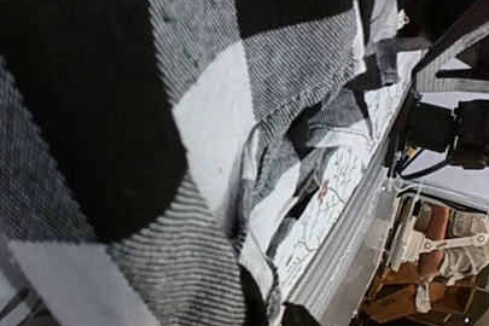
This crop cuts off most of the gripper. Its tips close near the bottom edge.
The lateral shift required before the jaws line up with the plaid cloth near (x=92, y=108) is 1.3 centimeters left.
